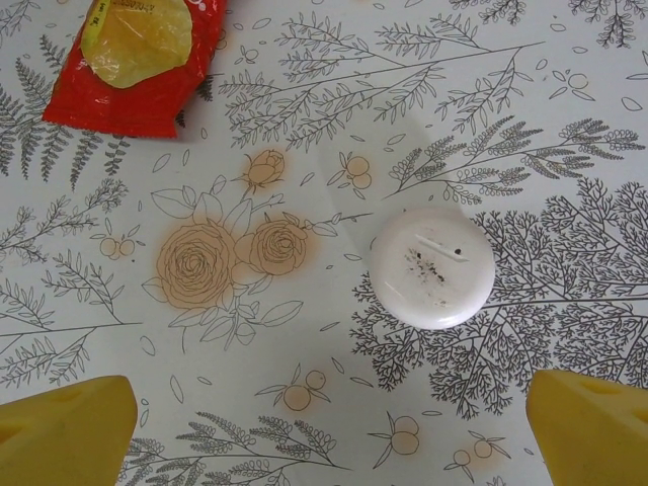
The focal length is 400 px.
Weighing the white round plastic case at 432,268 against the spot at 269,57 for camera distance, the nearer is the white round plastic case at 432,268.
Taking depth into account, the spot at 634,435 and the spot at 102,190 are 226 mm apart.
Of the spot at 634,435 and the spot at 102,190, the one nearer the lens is the spot at 634,435.
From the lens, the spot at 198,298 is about 185 mm away.
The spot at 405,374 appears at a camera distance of 165 mm.
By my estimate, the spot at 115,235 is 198 mm from the camera.
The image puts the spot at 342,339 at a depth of 172 mm.
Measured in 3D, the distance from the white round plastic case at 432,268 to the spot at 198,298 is 107 mm.
